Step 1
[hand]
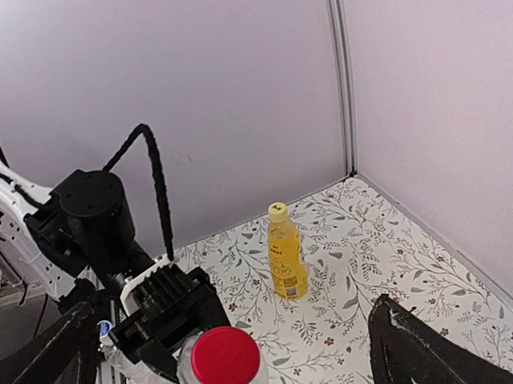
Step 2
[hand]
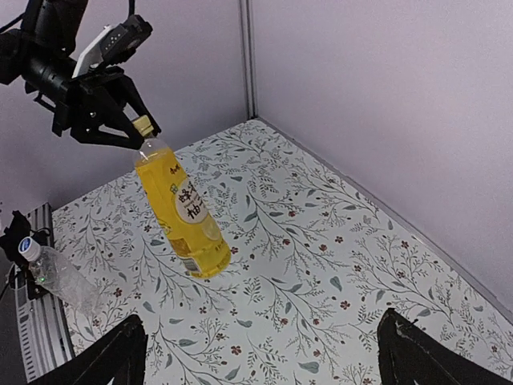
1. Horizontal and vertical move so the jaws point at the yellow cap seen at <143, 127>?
left: 0.119 m and up: 0.035 m
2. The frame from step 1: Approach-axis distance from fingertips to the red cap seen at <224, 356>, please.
about 0.010 m
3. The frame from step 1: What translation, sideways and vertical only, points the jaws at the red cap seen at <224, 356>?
left: 0.003 m and down: 0.042 m
